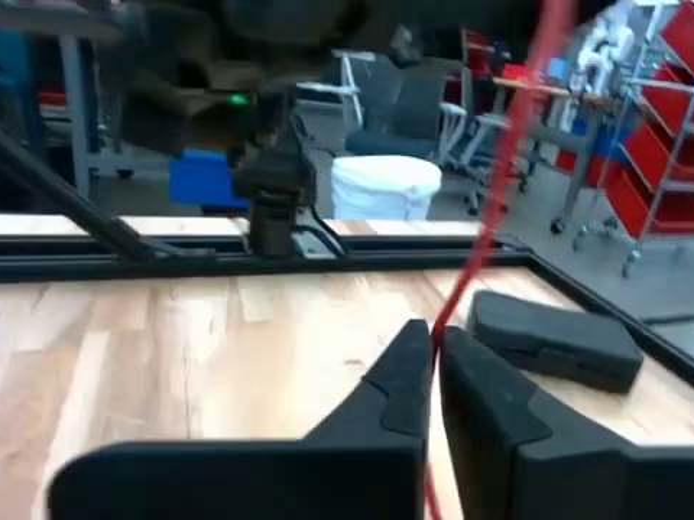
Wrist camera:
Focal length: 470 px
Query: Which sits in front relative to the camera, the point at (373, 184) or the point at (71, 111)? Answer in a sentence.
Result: Checking the point at (373, 184) against the point at (71, 111), the one with less depth is the point at (373, 184).
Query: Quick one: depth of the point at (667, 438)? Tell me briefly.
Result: The depth of the point at (667, 438) is 0.4 metres.
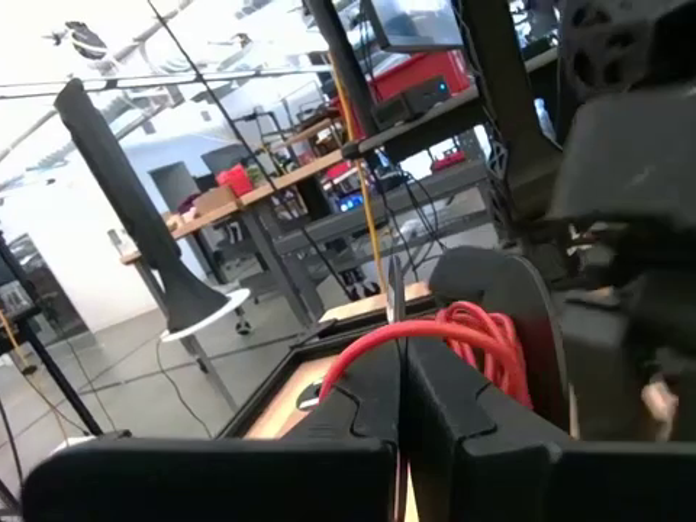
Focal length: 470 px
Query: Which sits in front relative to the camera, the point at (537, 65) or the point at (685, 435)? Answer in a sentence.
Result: Checking the point at (537, 65) against the point at (685, 435), the one with less depth is the point at (685, 435).
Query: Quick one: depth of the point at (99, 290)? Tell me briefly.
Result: The depth of the point at (99, 290) is 5.4 metres.
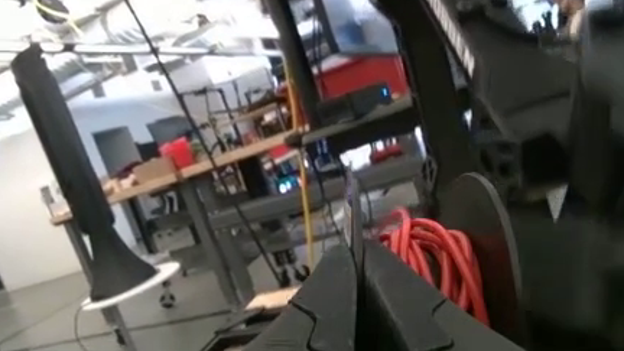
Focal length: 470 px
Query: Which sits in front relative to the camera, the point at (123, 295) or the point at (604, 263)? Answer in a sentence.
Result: Checking the point at (123, 295) against the point at (604, 263), the one with less depth is the point at (604, 263).
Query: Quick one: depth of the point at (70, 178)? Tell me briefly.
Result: The depth of the point at (70, 178) is 1.7 metres.
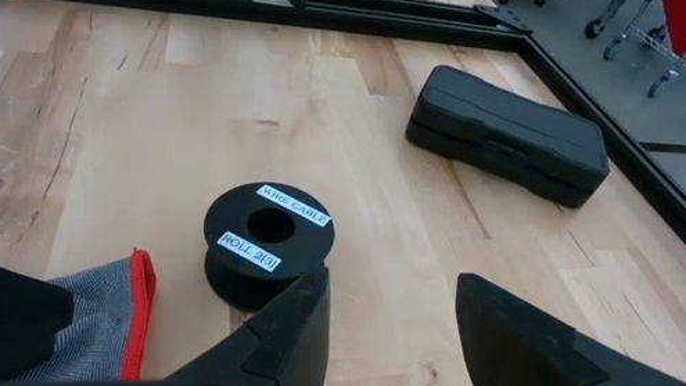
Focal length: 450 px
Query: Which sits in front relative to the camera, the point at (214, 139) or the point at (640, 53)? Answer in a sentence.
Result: Checking the point at (214, 139) against the point at (640, 53), the one with less depth is the point at (214, 139).
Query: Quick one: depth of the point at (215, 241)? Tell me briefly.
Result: The depth of the point at (215, 241) is 0.2 metres.
